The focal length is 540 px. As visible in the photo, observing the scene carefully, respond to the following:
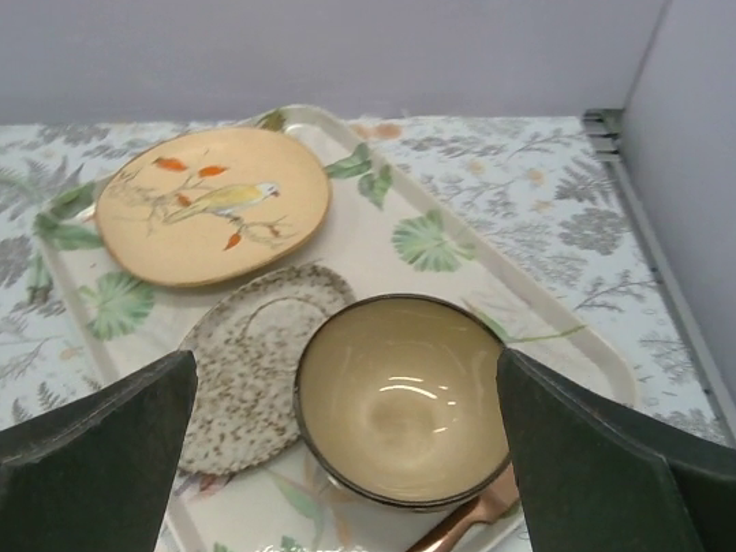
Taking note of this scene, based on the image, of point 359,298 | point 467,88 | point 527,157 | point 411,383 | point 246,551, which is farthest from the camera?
point 467,88

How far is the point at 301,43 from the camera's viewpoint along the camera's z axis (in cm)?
55.6

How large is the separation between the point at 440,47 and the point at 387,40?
5.5 cm

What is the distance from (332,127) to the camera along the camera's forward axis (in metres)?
0.568

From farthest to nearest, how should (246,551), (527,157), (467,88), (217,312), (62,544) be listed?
(467,88) → (527,157) → (217,312) → (246,551) → (62,544)

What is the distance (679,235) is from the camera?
1.611 ft

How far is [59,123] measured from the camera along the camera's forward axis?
607 mm

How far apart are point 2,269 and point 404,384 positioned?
36.0cm

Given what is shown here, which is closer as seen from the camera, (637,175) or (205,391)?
(205,391)

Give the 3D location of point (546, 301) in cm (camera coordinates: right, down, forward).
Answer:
(13.7, 2.0, 41.7)

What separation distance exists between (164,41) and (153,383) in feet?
1.758

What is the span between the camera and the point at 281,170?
0.502 m

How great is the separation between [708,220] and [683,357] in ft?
0.419

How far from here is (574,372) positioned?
386 millimetres

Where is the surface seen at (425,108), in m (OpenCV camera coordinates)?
(0.064, -0.187, 0.610)

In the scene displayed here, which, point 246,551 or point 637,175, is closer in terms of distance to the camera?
point 246,551

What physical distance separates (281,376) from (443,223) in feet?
0.662

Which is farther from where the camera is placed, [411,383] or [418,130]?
[418,130]

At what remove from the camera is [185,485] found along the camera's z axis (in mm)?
326

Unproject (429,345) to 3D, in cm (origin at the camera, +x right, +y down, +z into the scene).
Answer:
(3.9, 4.4, 34.3)

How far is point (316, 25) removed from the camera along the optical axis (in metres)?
0.543

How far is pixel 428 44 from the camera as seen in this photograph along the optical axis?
55.8 centimetres

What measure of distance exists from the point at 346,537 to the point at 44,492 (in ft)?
0.876
